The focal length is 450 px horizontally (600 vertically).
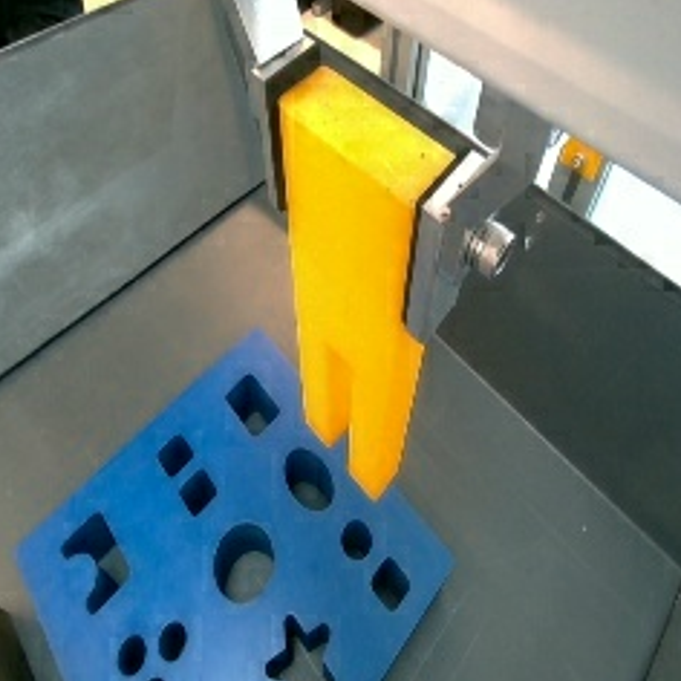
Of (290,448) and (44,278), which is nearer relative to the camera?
(290,448)

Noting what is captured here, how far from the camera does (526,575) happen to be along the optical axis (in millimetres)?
370

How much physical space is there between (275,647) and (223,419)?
0.14 m

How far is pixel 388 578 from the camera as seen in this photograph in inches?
13.43

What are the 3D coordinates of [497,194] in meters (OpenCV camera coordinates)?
(0.036, -0.025, 0.102)

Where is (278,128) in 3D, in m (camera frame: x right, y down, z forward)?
(-0.019, -0.048, 0.135)

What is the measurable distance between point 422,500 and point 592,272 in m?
0.20

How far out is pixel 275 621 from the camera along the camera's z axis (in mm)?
303

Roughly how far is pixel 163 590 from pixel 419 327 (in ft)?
0.89

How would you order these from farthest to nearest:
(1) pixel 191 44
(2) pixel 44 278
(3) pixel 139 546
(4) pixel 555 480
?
(1) pixel 191 44 → (2) pixel 44 278 → (4) pixel 555 480 → (3) pixel 139 546

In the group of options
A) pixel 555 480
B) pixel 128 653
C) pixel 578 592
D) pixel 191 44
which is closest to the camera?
pixel 128 653

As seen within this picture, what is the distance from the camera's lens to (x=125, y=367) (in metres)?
0.45

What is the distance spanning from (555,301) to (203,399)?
0.986 ft

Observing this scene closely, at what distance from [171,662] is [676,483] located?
15.17 inches

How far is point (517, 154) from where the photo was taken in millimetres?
93

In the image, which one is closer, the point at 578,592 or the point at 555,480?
the point at 578,592

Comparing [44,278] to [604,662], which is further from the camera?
[44,278]

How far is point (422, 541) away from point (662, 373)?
0.652 ft

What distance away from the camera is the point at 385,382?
0.528 ft

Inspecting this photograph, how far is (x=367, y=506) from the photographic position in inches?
13.47

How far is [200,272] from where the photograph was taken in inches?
20.14

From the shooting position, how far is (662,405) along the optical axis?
13.41 inches

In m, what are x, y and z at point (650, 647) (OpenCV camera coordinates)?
(0.238, 0.177, 0.348)
